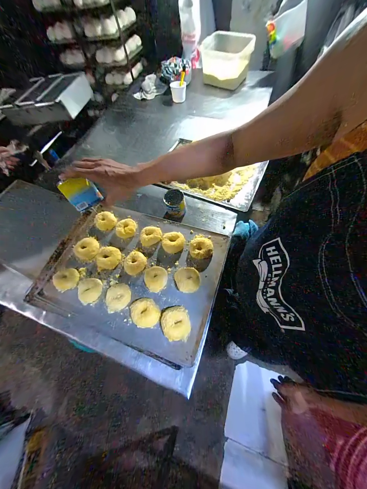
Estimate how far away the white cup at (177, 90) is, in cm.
104.0
